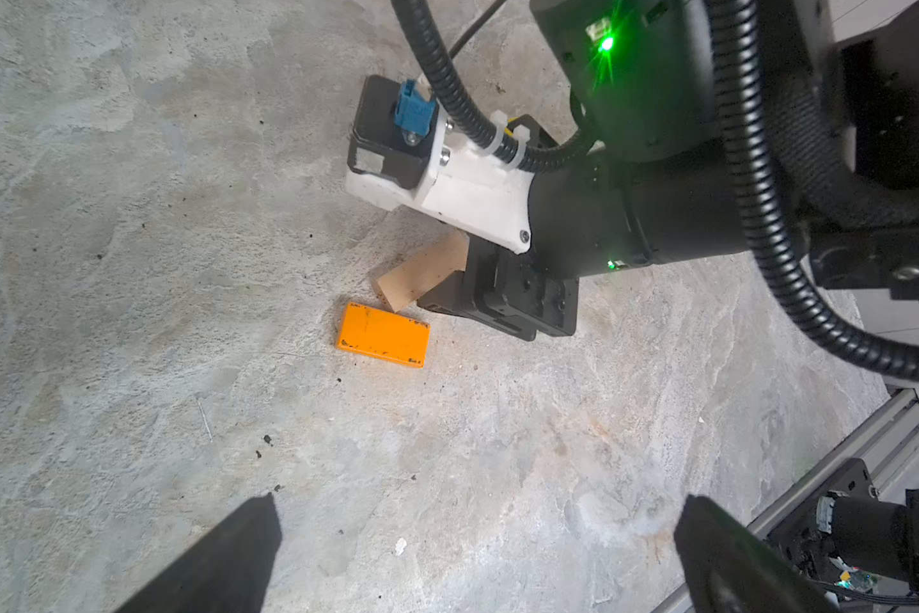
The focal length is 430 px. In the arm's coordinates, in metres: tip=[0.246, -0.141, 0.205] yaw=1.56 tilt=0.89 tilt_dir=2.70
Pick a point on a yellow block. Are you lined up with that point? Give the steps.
Yellow block: pixel (382, 334)
Spot straight below the gripper: (325, 461)
Offset right in the picture ≈ 0.025 m
Offset up in the picture ≈ 0.071 m
Picture right, in the arm's axes = (cos(yaw), sin(yaw)) = (cos(1.56), sin(1.56)) = (0.011, 1.000)
Picture up, in the arm's axes = (-sin(yaw), cos(yaw)) = (-1.000, 0.011)
Move = offset right * picture right + offset up * picture up = 0.025 * (0.011, 1.000) + 0.071 * (-1.000, 0.011) = (-0.071, 0.026) m
New position = tip + move = (0.246, -0.141) + (-0.071, 0.026) = (0.175, -0.115) m
Distance to move = sqrt((-0.071)^2 + 0.026^2) = 0.076 m
Lined up (within 0.02 m)? 0.076 >= 0.02, so no
